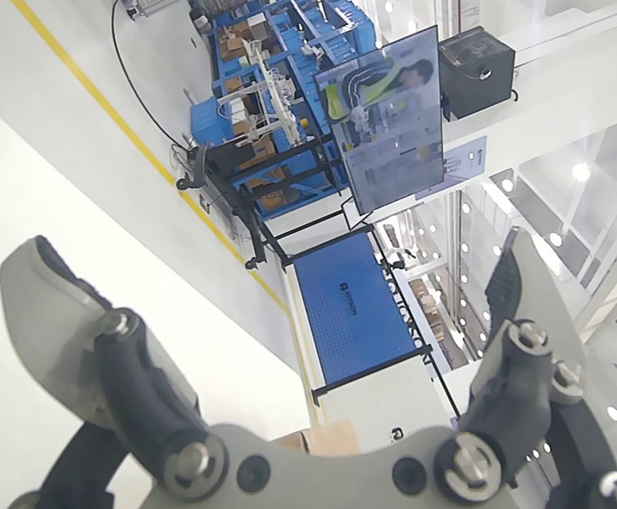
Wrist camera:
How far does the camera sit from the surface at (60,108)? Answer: Approx. 1477 millimeters
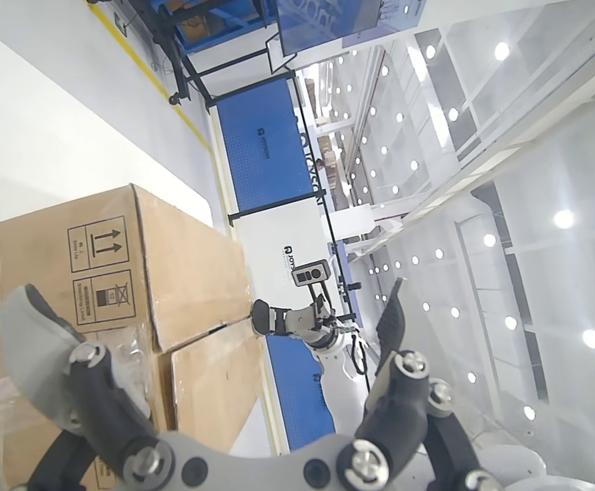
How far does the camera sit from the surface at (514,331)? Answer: Approx. 5097 millimeters
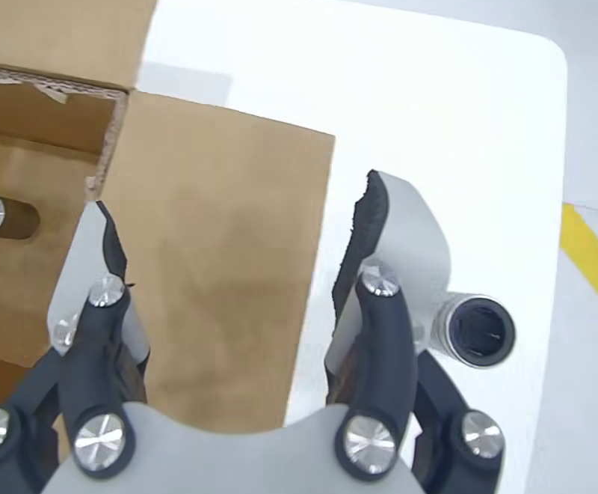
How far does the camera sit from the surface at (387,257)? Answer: Approx. 90 millimeters
